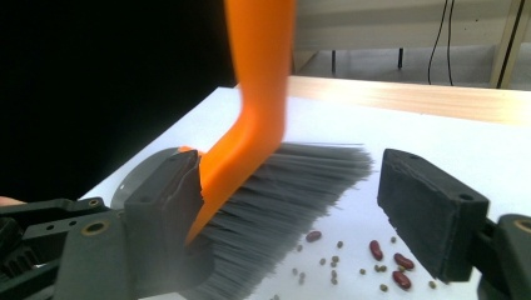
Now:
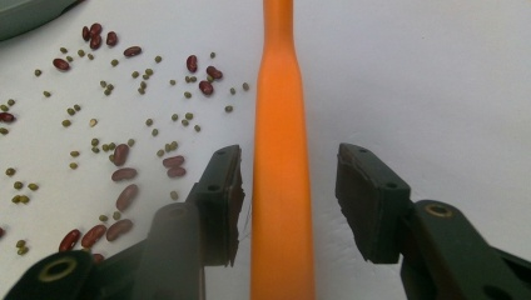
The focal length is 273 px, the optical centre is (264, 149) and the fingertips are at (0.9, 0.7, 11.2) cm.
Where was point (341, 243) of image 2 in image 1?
out of view
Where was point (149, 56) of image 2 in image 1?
[330, 241]
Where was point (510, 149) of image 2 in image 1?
out of view
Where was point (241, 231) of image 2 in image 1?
out of view
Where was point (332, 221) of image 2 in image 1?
out of view
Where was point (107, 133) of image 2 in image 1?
out of view
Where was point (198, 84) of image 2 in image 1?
[391, 274]
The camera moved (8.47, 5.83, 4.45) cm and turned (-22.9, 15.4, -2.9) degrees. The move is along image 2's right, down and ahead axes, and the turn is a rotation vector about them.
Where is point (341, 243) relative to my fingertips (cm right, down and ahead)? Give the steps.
In image 1: out of view, so can't triangulate
Depth by eye: about 15.7 cm
Right of the camera = (x - centre x) * depth / focal length = (341 - 264) * 15.7 / 273 = 4.4 cm
Down from the camera = (y - centre y) * depth / focal length = (243 - 149) * 15.7 / 273 = 5.4 cm
Offset = (right, down, depth) - fingertips = (4.4, 5.4, 15.7) - (0.9, 0.7, 11.2) = (3.5, 4.7, 4.5) cm
Between the fingers? no
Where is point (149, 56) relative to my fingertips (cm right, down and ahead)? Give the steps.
In image 1: (330, 241)
Lens distortion: small
With the camera's turn undone = (330, 241) rotated by (22.9, -15.4, 2.9) degrees = (251, 128)
Disparity in x = 251 - 149 = 102 px
Pixels from centre = 251 - 264 = -13 px
Depth = (focal length * move right - pixels from centre * move ahead) / disparity = (273 * 8.47 - (-13) * 4.45) / 102 = (2312.31 - (-57.85)) / 102 = 2370.16 / 102 = 23.2 cm
Right of the camera = (x - centre x) * depth / focal length = (149 - 264) * 23.2 / 273 = -9.8 cm
Down from the camera = (y - centre y) * depth / focal length = (56 - 149) * 23.2 / 273 = -7.9 cm
Offset = (right, down, depth) - fingertips = (-9.8, -7.9, 23.2) - (0.9, 0.7, 11.2) = (-10.7, -8.6, 12.0) cm
Between the fingers? no
